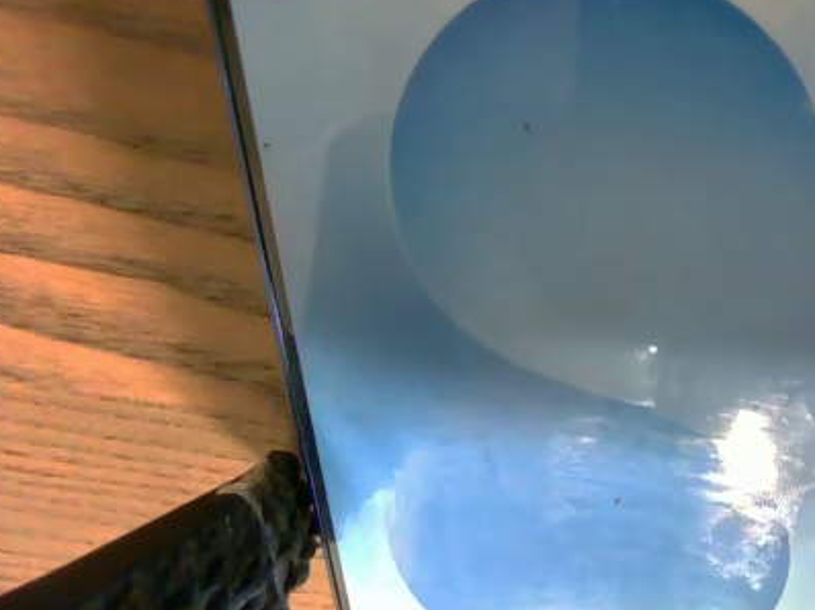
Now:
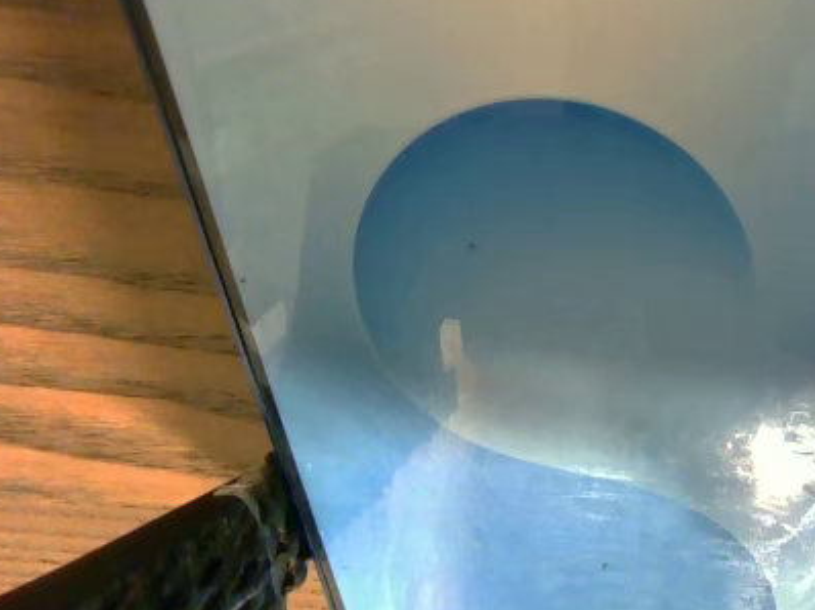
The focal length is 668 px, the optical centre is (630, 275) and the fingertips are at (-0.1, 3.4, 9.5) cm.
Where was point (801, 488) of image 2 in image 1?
out of view
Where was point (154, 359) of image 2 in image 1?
[152, 235]
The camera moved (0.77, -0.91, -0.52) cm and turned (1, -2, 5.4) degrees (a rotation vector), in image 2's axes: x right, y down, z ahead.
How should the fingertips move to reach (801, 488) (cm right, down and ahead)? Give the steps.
In image 1: out of view, so can't triangulate
Depth ≈ 8.3 cm
Right of the camera = (x − centre x) × depth ÷ focal length = (801 − 630) × 8.3 ÷ 668 = 2.1 cm
Down from the camera = (y − centre y) × depth ÷ focal length = (488 − 275) × 8.3 ÷ 668 = 2.6 cm
From the fingertips = (right, down, depth) − fingertips = (2.1, 2.6, 8.3) − (-0.1, 3.4, 9.5) = (2.2, -0.8, -1.2) cm
Would the fingertips close on that exact spot? maybe
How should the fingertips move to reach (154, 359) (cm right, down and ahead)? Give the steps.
In image 1: (152, 235)
Lens distortion: small
Corrected for the turn = (152, 235) rotated by (-1, 2, -5.4) degrees = (185, 290)
Shift in y = 290 − 359 = -69 px
Pixels from centre = 290 − 275 = 15 px
Depth = (focal length × move down − pixels from centre × move ahead) ÷ shift = (668 × (-0.91) − 15 × (-0.52)) ÷ (-69) = (-607.88 − (-7.8)) ÷ (-69) = -600.08 ÷ (-69) = 8.7 cm
Right of the camera = (x − centre x) × depth ÷ focal length = (154 − 630) × 8.7 ÷ 668 = -6.2 cm
Down from the camera = (y − centre y) × depth ÷ focal length = (359 − 275) × 8.7 ÷ 668 = 1.1 cm
From the fingertips = (right, down, depth) − fingertips = (-6.2, 1.1, 8.7) − (-0.1, 3.4, 9.5) = (-6.1, -2.3, -0.8) cm
Would the fingertips close on that exact spot? no
